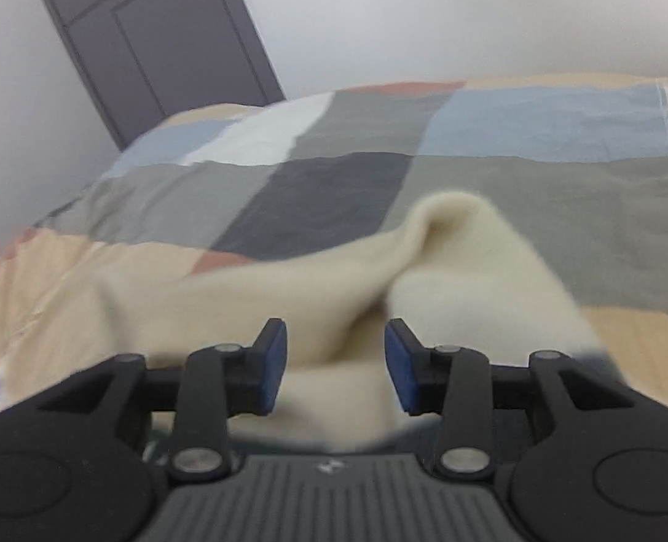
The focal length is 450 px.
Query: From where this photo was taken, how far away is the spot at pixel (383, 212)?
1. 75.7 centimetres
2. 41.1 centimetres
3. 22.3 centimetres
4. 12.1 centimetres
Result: 2
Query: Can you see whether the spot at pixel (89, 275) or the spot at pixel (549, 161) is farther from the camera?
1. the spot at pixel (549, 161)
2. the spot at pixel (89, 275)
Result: 2
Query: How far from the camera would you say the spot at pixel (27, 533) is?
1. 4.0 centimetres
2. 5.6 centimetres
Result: 1
